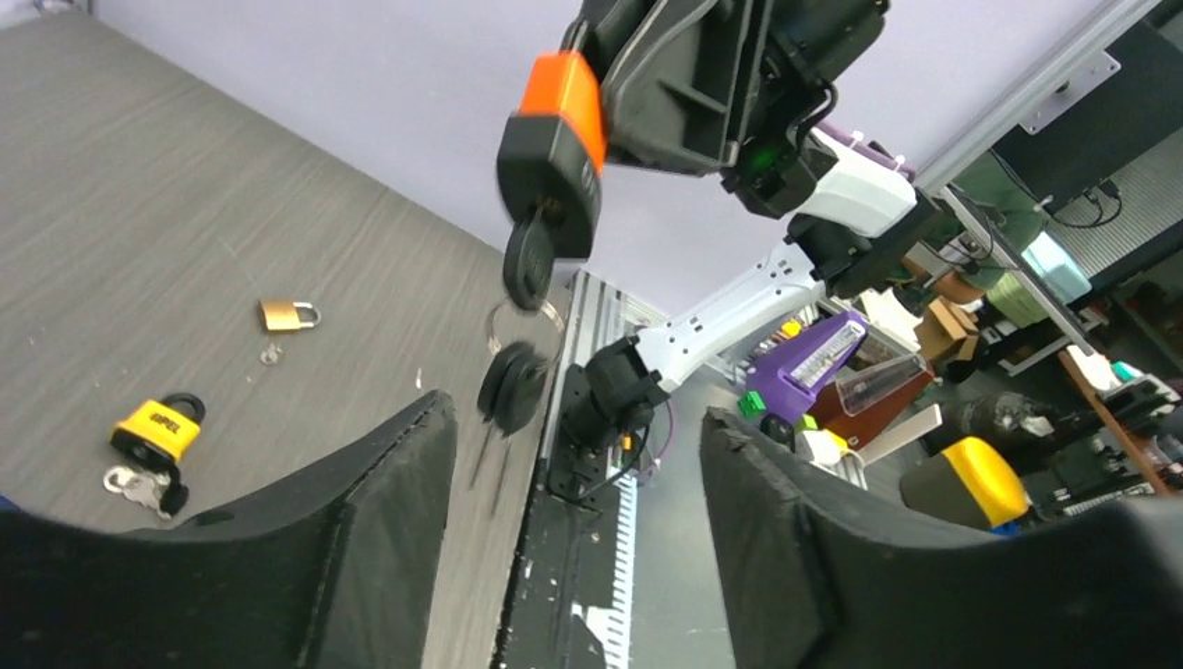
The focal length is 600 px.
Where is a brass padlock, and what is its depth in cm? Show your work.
Pixel: (289, 317)
Edge pixels: (261, 315), (320, 315)
Span in pixels = 320 - 261 = 59 px
Real span ≈ 5.8 cm
Distance from the camera = focal length · real span / span in pixels = 600 · 5.8 / 59 = 59.0 cm
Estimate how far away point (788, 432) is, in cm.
93.8
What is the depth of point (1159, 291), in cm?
400.5
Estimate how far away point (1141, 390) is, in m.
2.328
